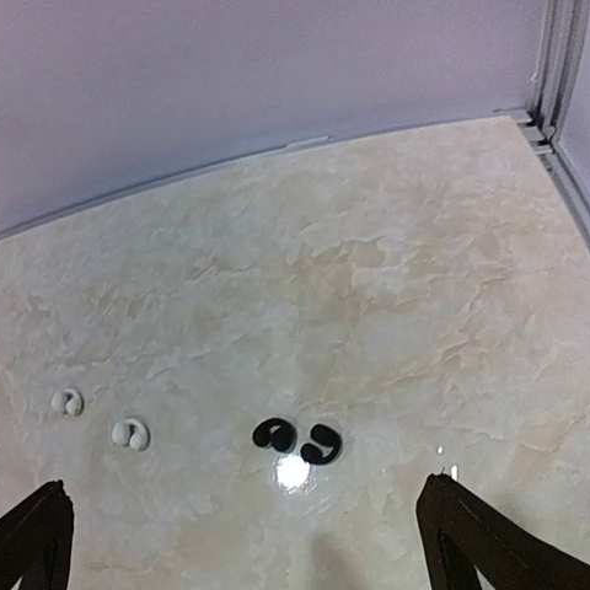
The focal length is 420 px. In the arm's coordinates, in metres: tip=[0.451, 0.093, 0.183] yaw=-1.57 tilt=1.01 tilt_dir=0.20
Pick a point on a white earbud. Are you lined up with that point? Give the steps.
White earbud: pixel (129, 433)
Where the gripper would land if lowered straight down: (329, 512)
Gap right in the image ~ -0.146 m
Gap up in the image ~ 0.063 m
Image right, in the arm's axes = (cos(yaw), sin(yaw)) = (cos(-1.57), sin(-1.57)) = (0.001, -1.000)
Image up, in the arm's axes = (-sin(yaw), cos(yaw)) = (1.000, 0.001)
Move = gap right * image right + gap up * image up = -0.146 * (0.001, -1.000) + 0.063 * (1.000, 0.001) = (0.063, 0.146) m
New position = tip + move = (0.451, 0.093) + (0.063, 0.146) = (0.514, 0.239) m
Length of the move = sqrt(0.063**2 + 0.146**2) = 0.159 m
Lined up (within 0.02 m)? 0.159 >= 0.02, so no
